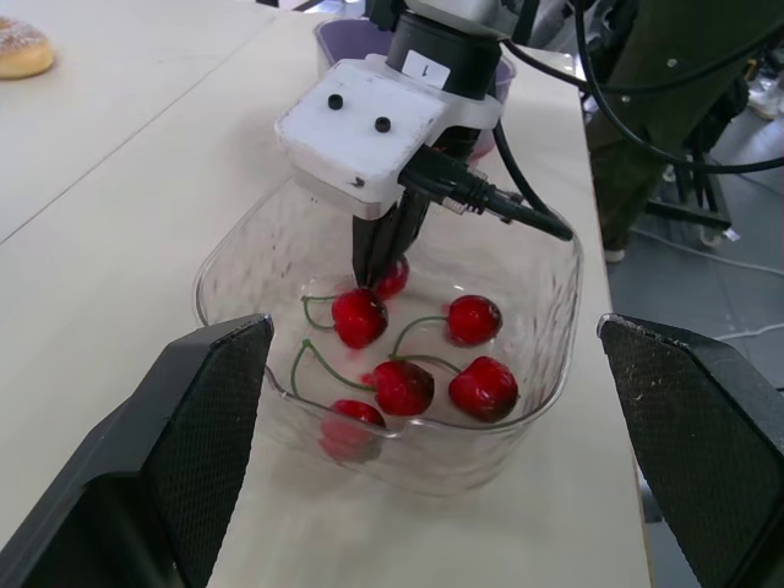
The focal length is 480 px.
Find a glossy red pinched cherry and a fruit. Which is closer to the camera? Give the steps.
Glossy red pinched cherry: at (483, 391), depth ~ 22.7 cm
Fruit: at (474, 321), depth ~ 26.0 cm
Comparison: 22.7 < 26.0
Closer: glossy red pinched cherry
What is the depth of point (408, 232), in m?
0.249
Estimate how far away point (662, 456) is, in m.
0.079
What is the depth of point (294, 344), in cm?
25.5
